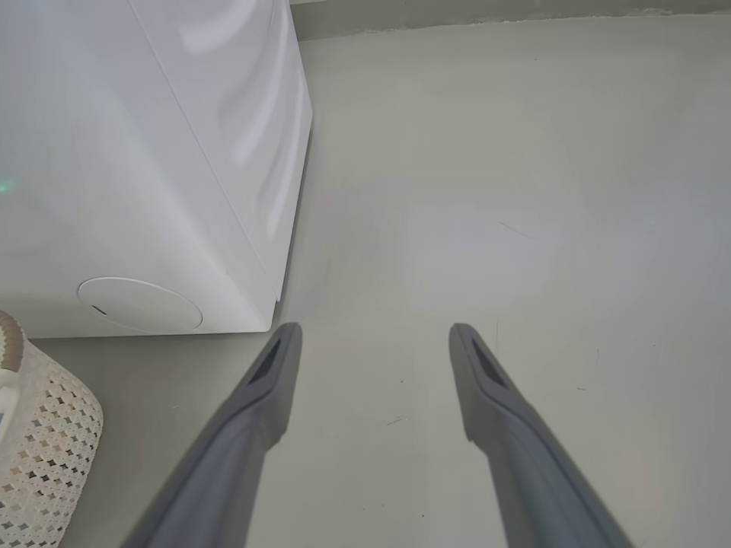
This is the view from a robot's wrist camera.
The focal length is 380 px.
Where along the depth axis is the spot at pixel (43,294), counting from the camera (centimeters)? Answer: 32.2 cm.
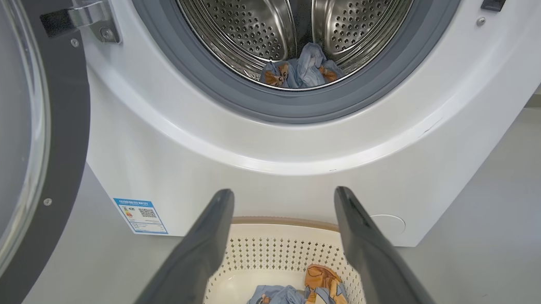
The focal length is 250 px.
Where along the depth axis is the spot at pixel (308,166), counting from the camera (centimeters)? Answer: 37.5 cm.
